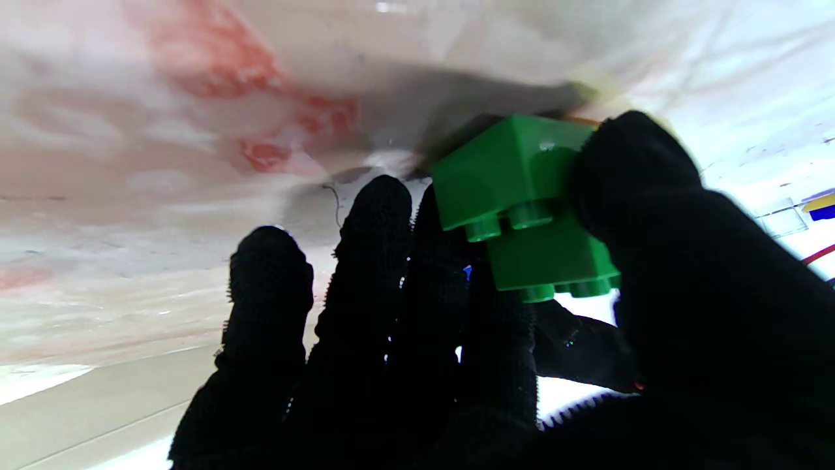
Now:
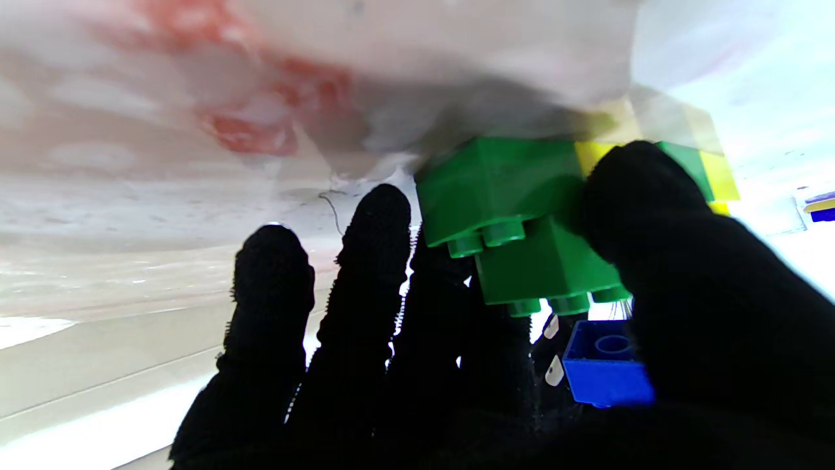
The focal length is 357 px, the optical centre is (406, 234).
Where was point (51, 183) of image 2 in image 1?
[119, 208]
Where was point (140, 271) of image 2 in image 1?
[168, 299]
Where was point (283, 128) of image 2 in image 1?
[303, 150]
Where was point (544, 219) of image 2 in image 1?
moved
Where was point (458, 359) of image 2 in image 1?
[458, 350]
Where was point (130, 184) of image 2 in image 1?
[179, 206]
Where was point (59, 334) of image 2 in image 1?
[78, 380]
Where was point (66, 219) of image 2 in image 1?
[120, 243]
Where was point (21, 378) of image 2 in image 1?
[41, 426]
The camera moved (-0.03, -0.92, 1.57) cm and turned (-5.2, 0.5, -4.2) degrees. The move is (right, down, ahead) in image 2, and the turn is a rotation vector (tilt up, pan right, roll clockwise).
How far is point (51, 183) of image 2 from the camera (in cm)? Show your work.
Match in image 1: (119, 208)
Lens distortion: small
Without the rotation = (119, 208) rotated by (5.2, -0.5, 4.2) degrees = (114, 153)
Shift in x = 114 - 51 = 63 px
Pixels from centre = 114 - 406 = -292 px
Depth = (focal length × move right - pixels from centre × move ahead) / shift = (357 × (-0.03) - (-292) × 1.57) / 63 = (-10.71 - (-458.44)) / 63 = 447.73 / 63 = 7.1 cm
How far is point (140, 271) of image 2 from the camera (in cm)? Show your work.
Match in image 1: (168, 299)
Lens distortion: small
Without the rotation = (168, 299) rotated by (5.2, -0.5, 4.2) degrees = (163, 249)
Shift in x = 163 - 140 = 23 px
Pixels from centre = 163 - 406 = -243 px
Depth = (focal length × move right - pixels from centre × move ahead) / shift = (357 × (-0.03) - (-243) × 1.57) / 23 = (-10.71 - (-381.51)) / 23 = 370.8 / 23 = 16.1 cm
